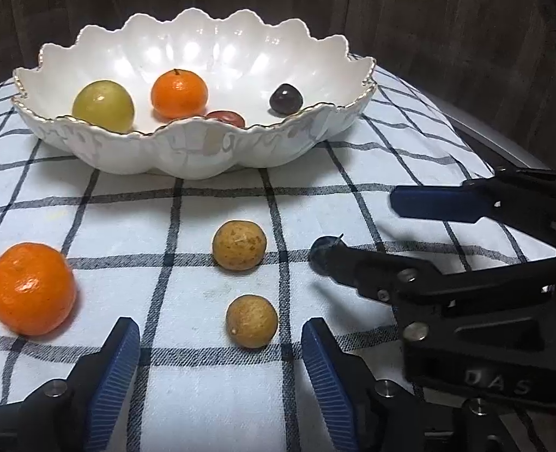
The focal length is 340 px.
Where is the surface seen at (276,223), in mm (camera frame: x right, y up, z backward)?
(-1, 1, -196)

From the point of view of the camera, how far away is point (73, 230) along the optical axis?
170mm

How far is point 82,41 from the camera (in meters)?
0.253

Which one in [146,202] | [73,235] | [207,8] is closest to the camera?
[73,235]

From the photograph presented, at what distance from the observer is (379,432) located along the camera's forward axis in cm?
6.6

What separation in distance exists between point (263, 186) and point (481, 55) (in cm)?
48.9

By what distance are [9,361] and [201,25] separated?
0.363 meters

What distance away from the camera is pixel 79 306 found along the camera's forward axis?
137mm

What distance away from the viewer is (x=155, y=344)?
5.23 inches

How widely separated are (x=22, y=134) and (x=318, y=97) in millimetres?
269

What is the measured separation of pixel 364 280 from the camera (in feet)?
0.407

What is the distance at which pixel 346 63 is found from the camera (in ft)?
0.870

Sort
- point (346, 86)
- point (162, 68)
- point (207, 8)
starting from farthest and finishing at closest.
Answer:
point (207, 8) → point (162, 68) → point (346, 86)

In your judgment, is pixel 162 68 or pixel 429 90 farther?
pixel 429 90

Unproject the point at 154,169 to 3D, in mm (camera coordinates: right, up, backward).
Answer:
(-69, 33, -179)

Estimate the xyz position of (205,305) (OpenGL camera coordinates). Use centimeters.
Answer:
(-3.3, -3.7, -15.1)

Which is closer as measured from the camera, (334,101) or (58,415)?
(58,415)

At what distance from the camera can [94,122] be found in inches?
7.62

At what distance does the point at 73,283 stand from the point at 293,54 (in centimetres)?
29.1

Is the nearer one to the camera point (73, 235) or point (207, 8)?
point (73, 235)

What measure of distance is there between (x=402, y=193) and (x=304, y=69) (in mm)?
188

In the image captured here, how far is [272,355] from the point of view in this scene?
139 millimetres

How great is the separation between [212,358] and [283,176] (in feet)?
0.443
